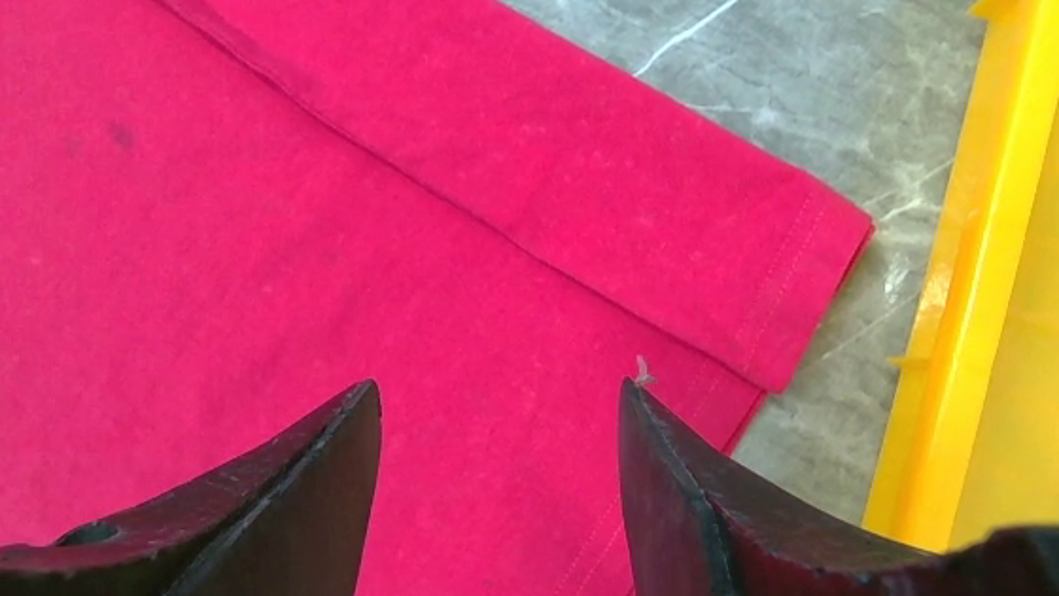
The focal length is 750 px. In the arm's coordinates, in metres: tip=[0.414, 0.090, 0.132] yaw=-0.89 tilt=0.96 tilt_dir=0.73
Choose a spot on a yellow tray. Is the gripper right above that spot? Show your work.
Yellow tray: pixel (1001, 419)
Where the gripper would land: (531, 387)
Offset right in the picture: about 0.162 m
Offset up in the picture: about -0.010 m
Picture right, in the arm's axes = (cos(yaw), sin(yaw)) = (cos(-0.89), sin(-0.89)) = (0.629, -0.777)
Picture up, in the arm's axes = (-sin(yaw), cos(yaw)) = (0.777, 0.629)
Move = offset right * picture right + offset up * picture up = 0.162 * (0.629, -0.777) + (-0.010) * (0.777, 0.629) = (0.094, -0.132) m
Goal = tip + move = (0.414, 0.090) + (0.094, -0.132) = (0.508, -0.042) m
Length of the move = sqrt(0.094^2 + (-0.132)^2) = 0.162 m
Lined up (within 0.02 m)? 0.162 >= 0.02, so no
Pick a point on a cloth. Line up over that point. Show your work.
Cloth: pixel (239, 163)
Where the gripper would land: (531, 387)
Offset right in the picture: about -0.110 m
Offset up in the picture: about 0.082 m
Picture right, in the arm's axes = (cos(yaw), sin(yaw)) = (cos(-0.89), sin(-0.89)) = (0.629, -0.777)
Picture up, in the arm's axes = (-sin(yaw), cos(yaw)) = (0.777, 0.629)
Move = offset right * picture right + offset up * picture up = -0.110 * (0.629, -0.777) + 0.082 * (0.777, 0.629) = (-0.005, 0.137) m
Goal = tip + move = (0.414, 0.090) + (-0.005, 0.137) = (0.409, 0.227) m
Length of the move = sqrt((-0.005)^2 + 0.137^2) = 0.137 m
Lined up before moving (within 0.02 m)? 0.137 >= 0.02, so no
